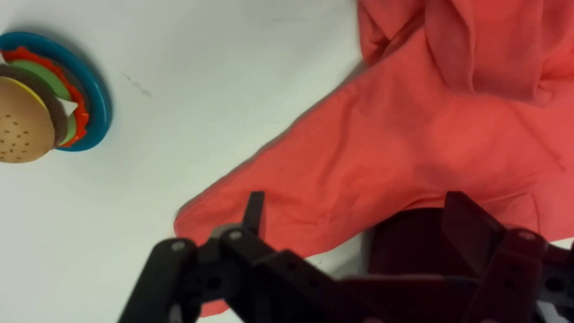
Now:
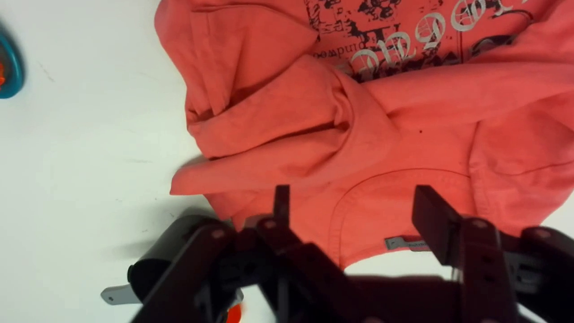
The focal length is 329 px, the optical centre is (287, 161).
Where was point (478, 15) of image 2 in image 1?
out of view
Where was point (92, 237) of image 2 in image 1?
hidden
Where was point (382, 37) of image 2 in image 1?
out of view
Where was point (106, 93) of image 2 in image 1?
[235, 81]
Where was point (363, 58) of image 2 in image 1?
out of view
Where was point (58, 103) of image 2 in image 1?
[172, 126]
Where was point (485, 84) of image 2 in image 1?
out of view
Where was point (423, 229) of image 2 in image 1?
on the gripper
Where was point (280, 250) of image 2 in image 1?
on the gripper
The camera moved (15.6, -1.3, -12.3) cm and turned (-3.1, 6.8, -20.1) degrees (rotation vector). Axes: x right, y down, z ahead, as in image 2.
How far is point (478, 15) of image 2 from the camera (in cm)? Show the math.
In image 1: out of view, so can't triangulate
Depth by eye ≈ 24.9 cm
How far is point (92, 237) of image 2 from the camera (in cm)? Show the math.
In image 1: hidden, so can't triangulate
Depth by eye ≈ 48.3 cm
